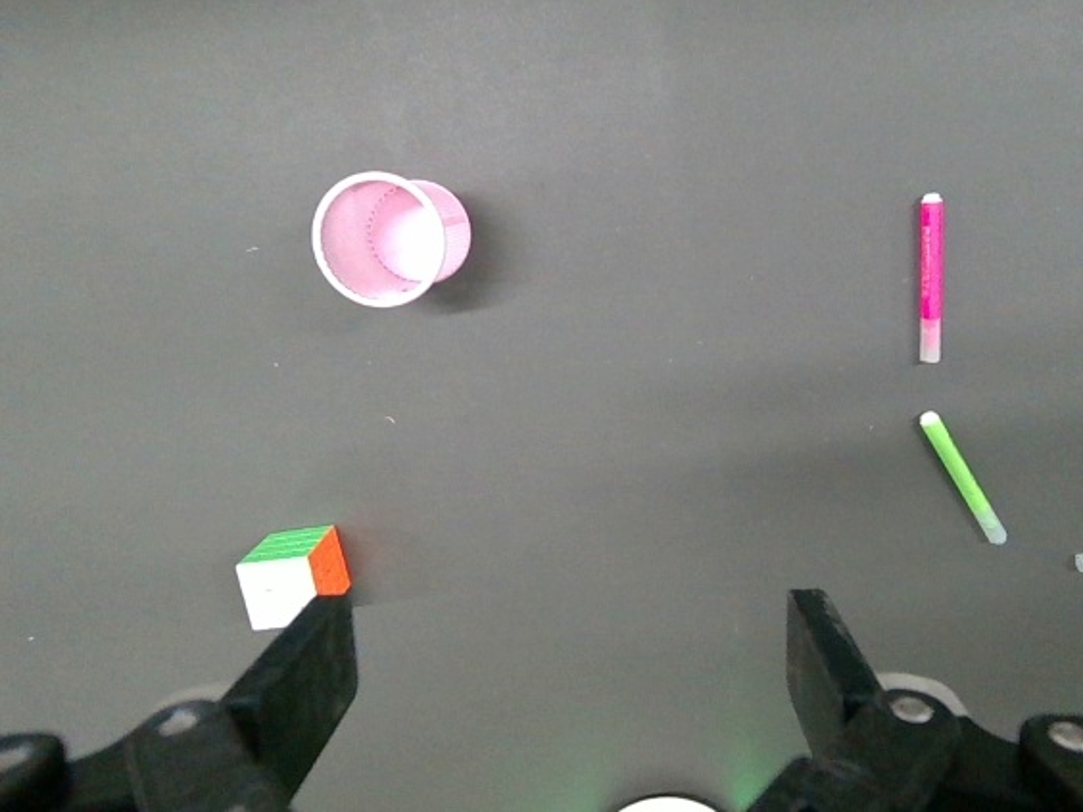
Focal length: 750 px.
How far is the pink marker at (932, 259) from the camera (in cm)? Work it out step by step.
True size ≈ 13.1 cm
Edges: (932, 194), (932, 361)
Size in pixels = 361 − 194 = 167 px
Distance from the camera = focal length × true size / size in pixels = 750 × 13.1 / 167 = 58.8 cm
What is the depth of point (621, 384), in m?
0.611
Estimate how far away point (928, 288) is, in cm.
58.1
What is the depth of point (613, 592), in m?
0.653
